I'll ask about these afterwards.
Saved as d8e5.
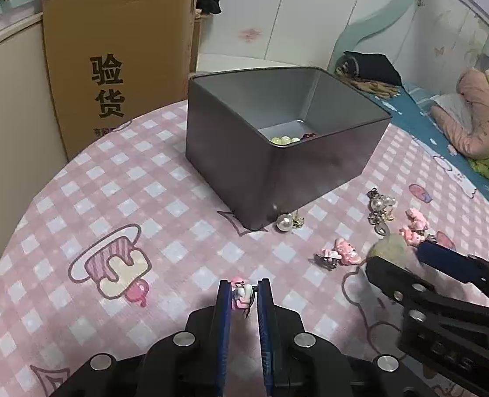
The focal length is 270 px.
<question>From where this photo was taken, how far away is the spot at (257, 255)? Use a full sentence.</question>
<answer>In camera coordinates, the spot at (257, 255) has a depth of 0.166 metres.</answer>
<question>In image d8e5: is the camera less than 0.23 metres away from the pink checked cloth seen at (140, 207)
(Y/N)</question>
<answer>Y</answer>
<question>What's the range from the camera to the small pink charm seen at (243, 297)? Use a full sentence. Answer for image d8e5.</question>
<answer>The small pink charm seen at (243, 297) has a depth from the camera of 0.126 metres.</answer>
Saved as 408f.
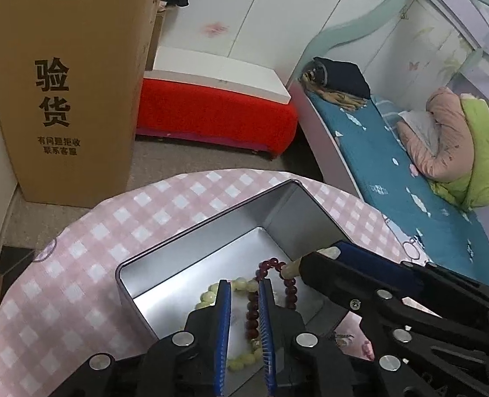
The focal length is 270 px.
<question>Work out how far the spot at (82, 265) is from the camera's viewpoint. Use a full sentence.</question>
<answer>The spot at (82, 265) sits 0.169 metres from the camera.</answer>
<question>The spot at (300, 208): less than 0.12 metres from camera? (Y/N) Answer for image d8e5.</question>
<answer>N</answer>
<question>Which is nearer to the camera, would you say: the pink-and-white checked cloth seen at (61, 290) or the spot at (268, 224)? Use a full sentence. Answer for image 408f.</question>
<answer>When the pink-and-white checked cloth seen at (61, 290) and the spot at (268, 224) are compared by distance to the camera, the closer is the pink-and-white checked cloth seen at (61, 290).</answer>
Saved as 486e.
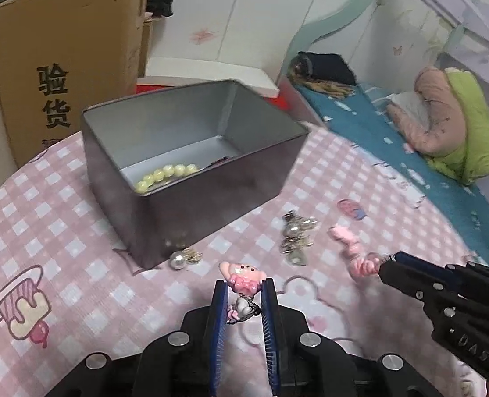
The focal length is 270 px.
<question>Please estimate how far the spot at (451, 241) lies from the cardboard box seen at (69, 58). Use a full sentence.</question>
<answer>The Euclidean distance from the spot at (451, 241) to the cardboard box seen at (69, 58) measures 0.923 metres.</answer>
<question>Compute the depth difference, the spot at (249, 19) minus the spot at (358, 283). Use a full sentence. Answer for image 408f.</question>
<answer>The range offset of the spot at (249, 19) beyond the spot at (358, 283) is 1.040 metres.</answer>
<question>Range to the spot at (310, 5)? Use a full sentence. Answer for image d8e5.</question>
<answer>Looking through the camera, the spot at (310, 5) is about 1.163 metres away.</answer>
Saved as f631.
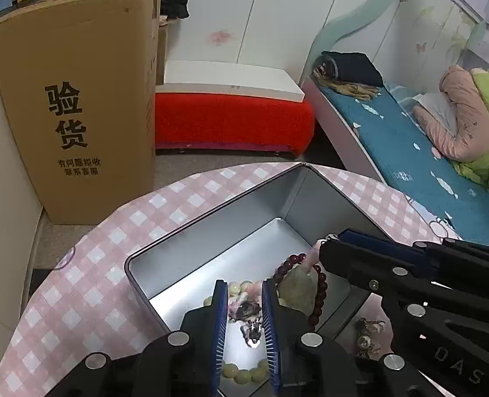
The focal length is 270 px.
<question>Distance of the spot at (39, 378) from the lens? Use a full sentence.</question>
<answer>In camera coordinates, the spot at (39, 378) has a depth of 0.111 metres.</answer>
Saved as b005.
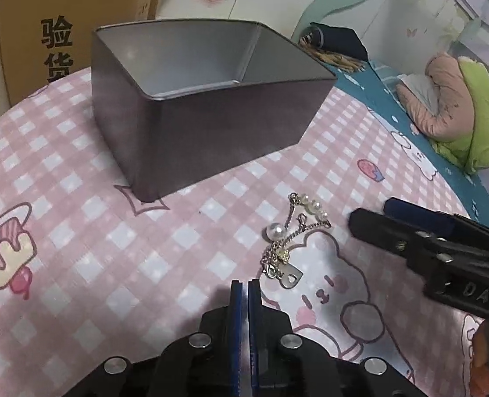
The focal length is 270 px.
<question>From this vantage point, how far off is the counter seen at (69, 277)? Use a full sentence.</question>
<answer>The estimated depth of the counter seen at (69, 277) from the camera is 0.107 metres.</answer>
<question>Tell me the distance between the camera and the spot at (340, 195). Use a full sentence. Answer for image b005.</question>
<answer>The spot at (340, 195) has a depth from the camera of 0.202 metres.</answer>
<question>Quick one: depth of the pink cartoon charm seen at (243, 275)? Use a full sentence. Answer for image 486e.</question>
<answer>Along the camera's viewing axis, the pink cartoon charm seen at (243, 275) is 0.128 metres out.</answer>
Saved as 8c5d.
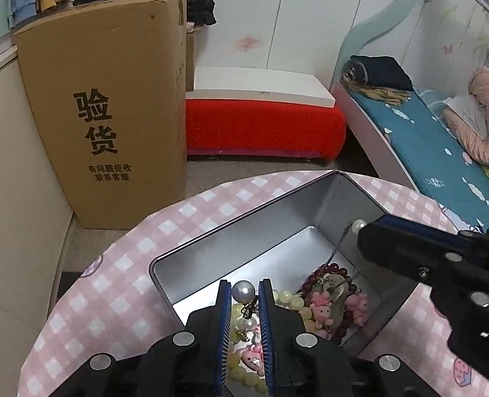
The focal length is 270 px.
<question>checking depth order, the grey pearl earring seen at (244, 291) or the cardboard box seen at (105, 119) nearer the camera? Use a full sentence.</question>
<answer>Looking at the grey pearl earring seen at (244, 291) and the cardboard box seen at (105, 119), what sits nearer the lens is the grey pearl earring.</answer>
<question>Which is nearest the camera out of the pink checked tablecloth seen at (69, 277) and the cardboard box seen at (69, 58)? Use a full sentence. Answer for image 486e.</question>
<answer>Out of the pink checked tablecloth seen at (69, 277) and the cardboard box seen at (69, 58), closest to the camera is the pink checked tablecloth.</answer>
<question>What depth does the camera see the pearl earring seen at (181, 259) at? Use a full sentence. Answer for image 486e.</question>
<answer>In camera coordinates, the pearl earring seen at (181, 259) has a depth of 0.166 metres.</answer>
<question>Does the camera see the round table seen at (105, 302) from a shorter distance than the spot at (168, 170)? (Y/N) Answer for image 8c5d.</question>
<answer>Y</answer>
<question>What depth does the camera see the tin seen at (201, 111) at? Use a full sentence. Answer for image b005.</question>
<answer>The range from the camera to the tin seen at (201, 111) is 0.112 metres.</answer>
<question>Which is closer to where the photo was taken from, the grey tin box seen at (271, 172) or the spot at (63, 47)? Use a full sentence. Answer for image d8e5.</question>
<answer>Measured from the camera, the closer of the grey tin box seen at (271, 172) and the spot at (63, 47) is the grey tin box seen at (271, 172).</answer>
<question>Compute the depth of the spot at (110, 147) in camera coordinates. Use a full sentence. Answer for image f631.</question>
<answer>Relative to the camera, the spot at (110, 147) sits at a depth of 0.744 metres.</answer>
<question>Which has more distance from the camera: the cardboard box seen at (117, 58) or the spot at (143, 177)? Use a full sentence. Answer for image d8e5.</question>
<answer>Between the spot at (143, 177) and the cardboard box seen at (117, 58), the more distant from the lens is the cardboard box seen at (117, 58).</answer>
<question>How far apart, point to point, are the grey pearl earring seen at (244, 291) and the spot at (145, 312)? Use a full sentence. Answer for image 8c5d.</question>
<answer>Between the grey pearl earring seen at (244, 291) and the spot at (145, 312), the distance is 0.086 metres.</answer>
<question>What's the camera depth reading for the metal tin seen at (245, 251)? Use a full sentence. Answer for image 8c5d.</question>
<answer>The distance from the camera to the metal tin seen at (245, 251) is 0.178 metres.</answer>
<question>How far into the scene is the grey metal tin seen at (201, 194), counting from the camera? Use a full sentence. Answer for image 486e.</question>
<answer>Relative to the camera, the grey metal tin seen at (201, 194) sits at a depth of 0.151 metres.</answer>
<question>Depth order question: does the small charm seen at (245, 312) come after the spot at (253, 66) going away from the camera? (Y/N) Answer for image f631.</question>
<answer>N</answer>
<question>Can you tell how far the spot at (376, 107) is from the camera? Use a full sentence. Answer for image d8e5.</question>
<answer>The distance from the camera to the spot at (376, 107) is 0.210 metres.</answer>
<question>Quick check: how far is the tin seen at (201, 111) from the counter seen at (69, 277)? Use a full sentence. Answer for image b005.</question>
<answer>As the crow flies, the tin seen at (201, 111) to the counter seen at (69, 277) is 0.099 metres.</answer>
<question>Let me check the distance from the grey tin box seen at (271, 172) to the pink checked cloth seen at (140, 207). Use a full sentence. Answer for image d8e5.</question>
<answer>The direct distance between the grey tin box seen at (271, 172) and the pink checked cloth seen at (140, 207) works out to 0.093 metres.</answer>
